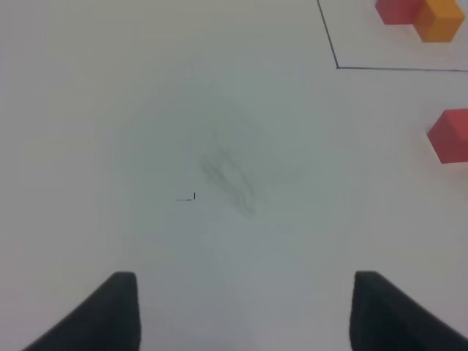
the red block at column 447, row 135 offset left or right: right by 21.6 centimetres
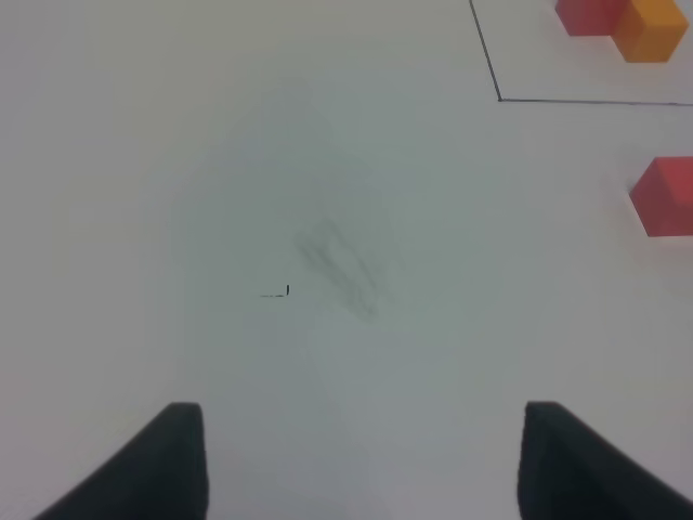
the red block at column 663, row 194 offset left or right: right by 21.5 centimetres
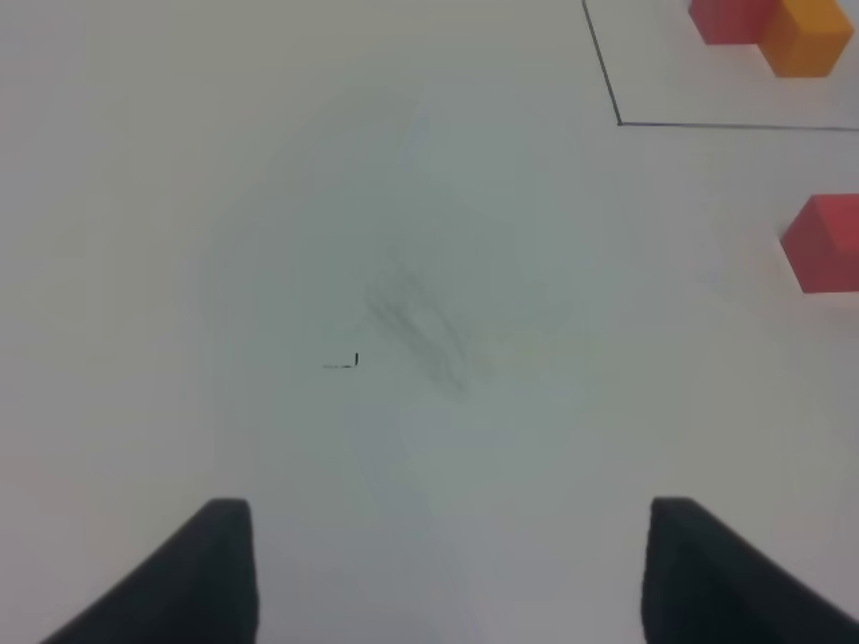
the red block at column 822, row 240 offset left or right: right by 21.5 centimetres
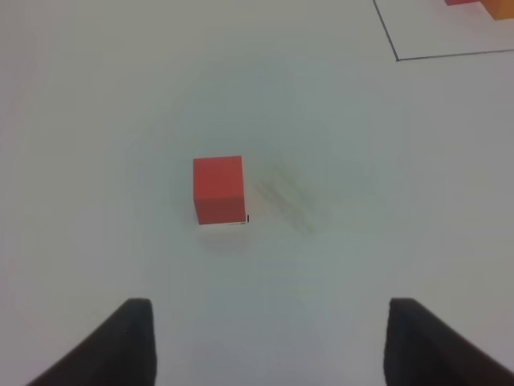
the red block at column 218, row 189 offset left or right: left by 3.5 centimetres
